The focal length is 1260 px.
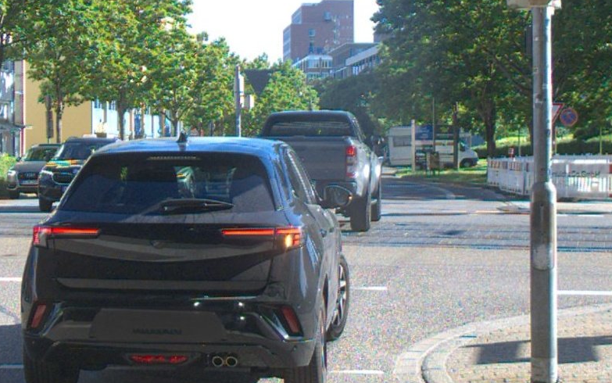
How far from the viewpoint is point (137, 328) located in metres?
6.67

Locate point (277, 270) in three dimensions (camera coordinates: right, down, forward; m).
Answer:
(-0.16, 0.40, 6.76)

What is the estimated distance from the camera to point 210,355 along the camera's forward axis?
6790 mm

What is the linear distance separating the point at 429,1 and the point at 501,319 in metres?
42.0

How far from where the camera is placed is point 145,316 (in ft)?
21.8

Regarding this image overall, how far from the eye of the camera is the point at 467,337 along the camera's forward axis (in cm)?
1022

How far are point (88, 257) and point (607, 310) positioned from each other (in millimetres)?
6220

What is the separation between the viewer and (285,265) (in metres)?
6.78

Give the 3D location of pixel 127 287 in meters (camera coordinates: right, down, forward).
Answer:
(-0.96, 0.49, 6.75)

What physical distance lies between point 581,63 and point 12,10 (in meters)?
25.0

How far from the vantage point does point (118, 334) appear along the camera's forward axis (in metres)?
6.73

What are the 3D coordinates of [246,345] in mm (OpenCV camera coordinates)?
(-316, 774, 6664)

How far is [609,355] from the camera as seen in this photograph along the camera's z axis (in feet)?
30.1

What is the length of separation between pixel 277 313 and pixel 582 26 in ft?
131

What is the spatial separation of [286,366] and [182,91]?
73045 millimetres

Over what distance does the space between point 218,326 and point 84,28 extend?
40.5 m

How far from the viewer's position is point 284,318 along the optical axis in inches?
268

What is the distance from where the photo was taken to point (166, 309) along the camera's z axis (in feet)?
21.8
